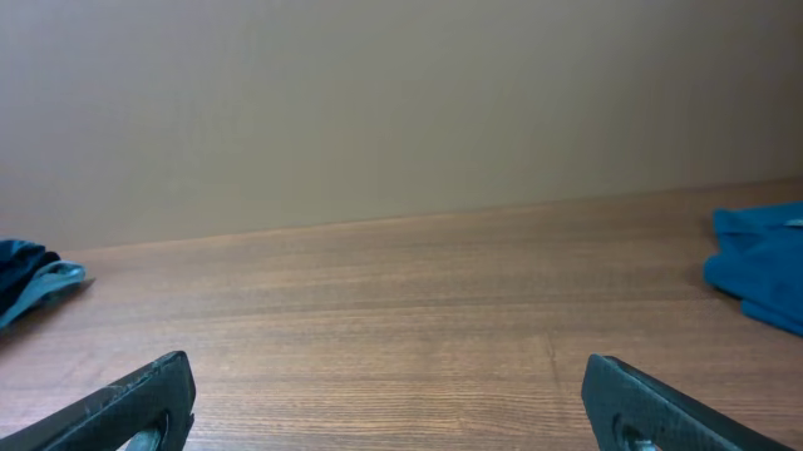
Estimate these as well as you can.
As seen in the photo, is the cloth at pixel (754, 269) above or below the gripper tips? above
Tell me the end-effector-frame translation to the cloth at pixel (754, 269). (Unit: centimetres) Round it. right by 31 cm, down by 11 cm, forward by 23 cm
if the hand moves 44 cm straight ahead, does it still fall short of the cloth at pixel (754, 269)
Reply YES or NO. NO
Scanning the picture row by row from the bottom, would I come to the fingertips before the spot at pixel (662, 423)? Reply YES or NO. NO
